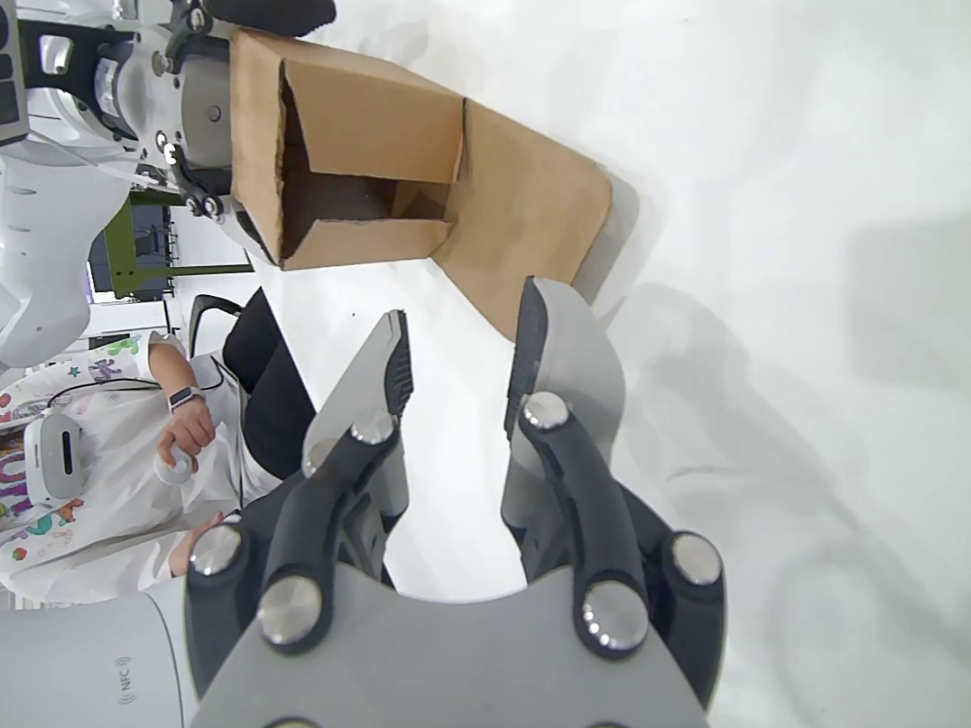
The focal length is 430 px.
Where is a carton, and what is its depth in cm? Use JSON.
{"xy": [357, 158], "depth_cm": 16.4}
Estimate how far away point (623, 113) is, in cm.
13.0
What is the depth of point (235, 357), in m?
0.896
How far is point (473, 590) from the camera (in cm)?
25.0
